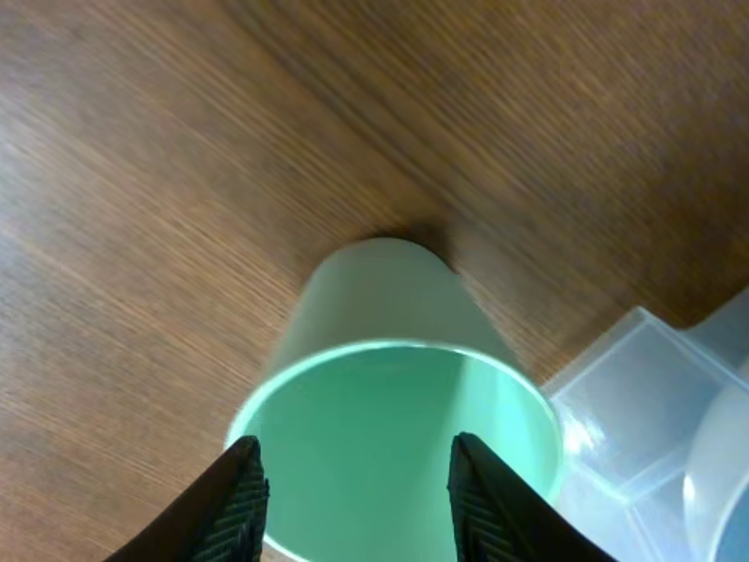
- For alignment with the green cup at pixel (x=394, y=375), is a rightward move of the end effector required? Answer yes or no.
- yes
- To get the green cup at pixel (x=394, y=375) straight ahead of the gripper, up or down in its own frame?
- down
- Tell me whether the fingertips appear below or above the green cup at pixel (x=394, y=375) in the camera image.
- below
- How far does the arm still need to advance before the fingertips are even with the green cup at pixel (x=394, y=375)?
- 84mm
